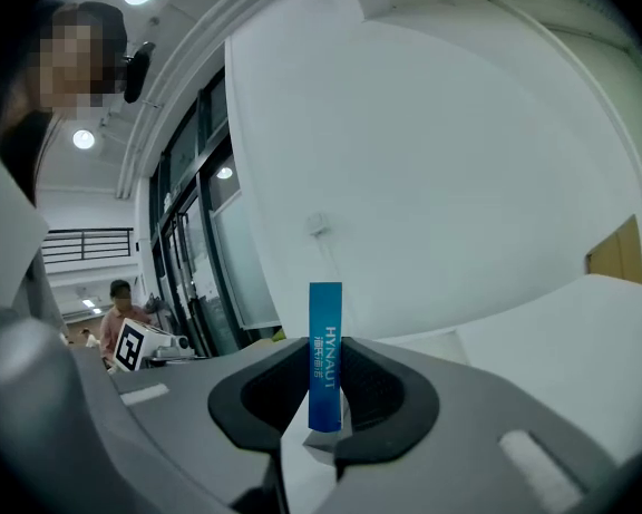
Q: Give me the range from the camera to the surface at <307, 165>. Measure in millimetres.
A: Looks like 732 millimetres.
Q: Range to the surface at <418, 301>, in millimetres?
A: Around 570 millimetres.
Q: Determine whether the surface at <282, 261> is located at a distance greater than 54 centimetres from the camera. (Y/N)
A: Y.
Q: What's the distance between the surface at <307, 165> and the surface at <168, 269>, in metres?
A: Looks like 2.919 metres.
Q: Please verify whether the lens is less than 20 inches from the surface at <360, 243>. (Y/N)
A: N.
